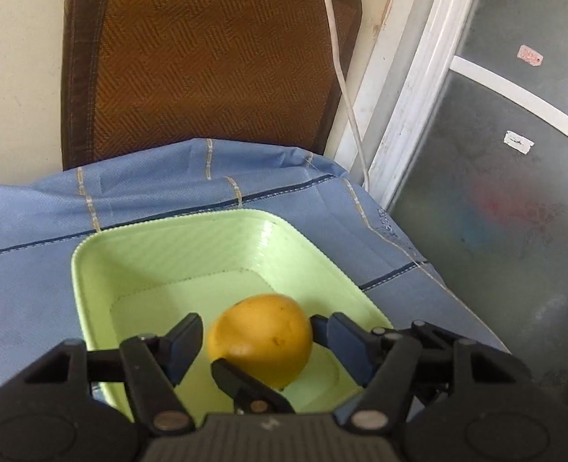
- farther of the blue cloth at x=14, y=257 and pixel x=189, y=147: pixel x=189, y=147
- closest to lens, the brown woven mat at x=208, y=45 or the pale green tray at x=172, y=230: the pale green tray
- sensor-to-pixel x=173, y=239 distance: 23.9 cm
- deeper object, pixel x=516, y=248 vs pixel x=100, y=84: pixel x=516, y=248
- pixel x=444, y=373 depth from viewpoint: 8.6 cm
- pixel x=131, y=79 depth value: 28.5 cm
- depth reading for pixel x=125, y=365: 7.8 cm
